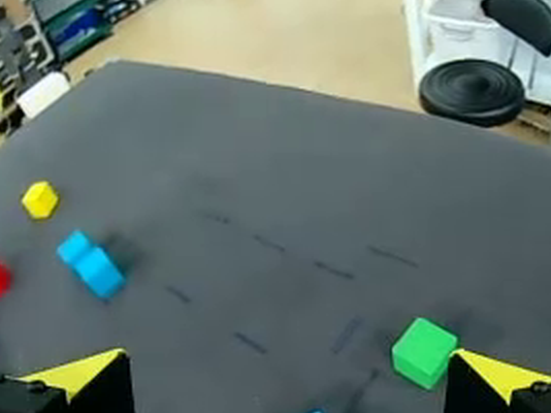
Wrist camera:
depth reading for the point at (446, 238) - 32.8cm
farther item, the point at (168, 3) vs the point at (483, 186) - The point at (168, 3)
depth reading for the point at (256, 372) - 29.4cm
